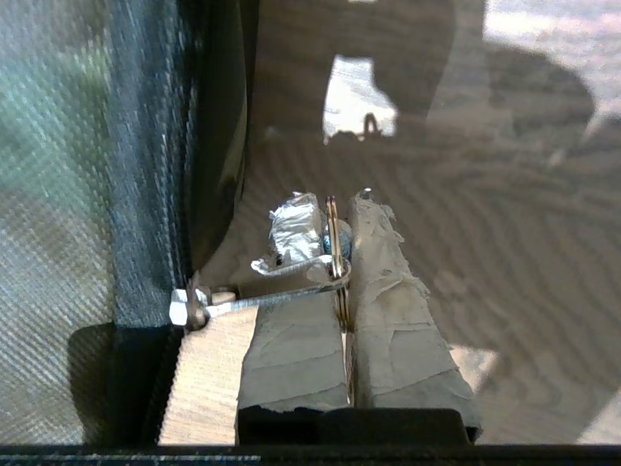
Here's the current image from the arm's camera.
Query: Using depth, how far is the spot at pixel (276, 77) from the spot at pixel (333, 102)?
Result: 1.2 in
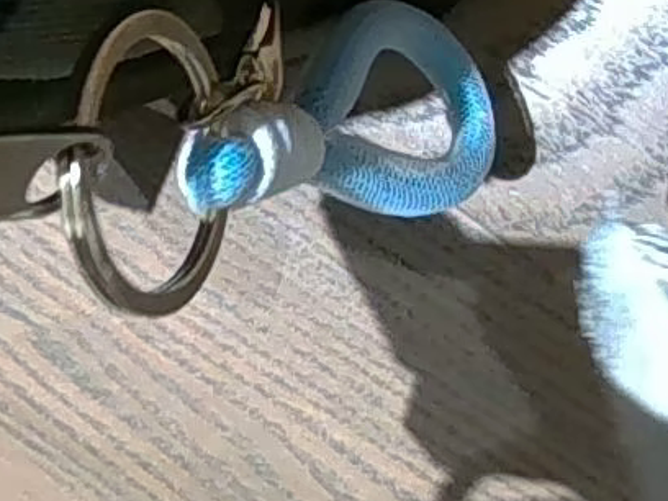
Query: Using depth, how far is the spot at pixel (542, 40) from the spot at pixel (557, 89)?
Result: 0.4 in
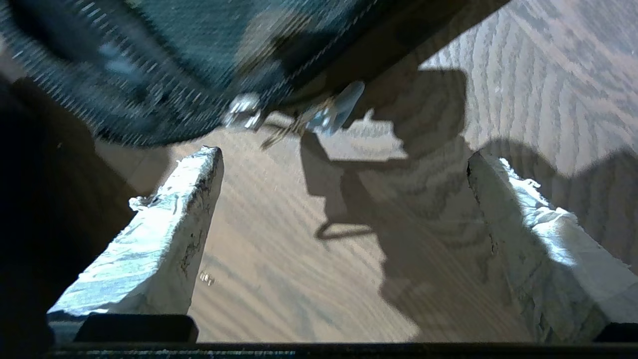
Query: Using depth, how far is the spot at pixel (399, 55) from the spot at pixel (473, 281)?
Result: 7.8 in
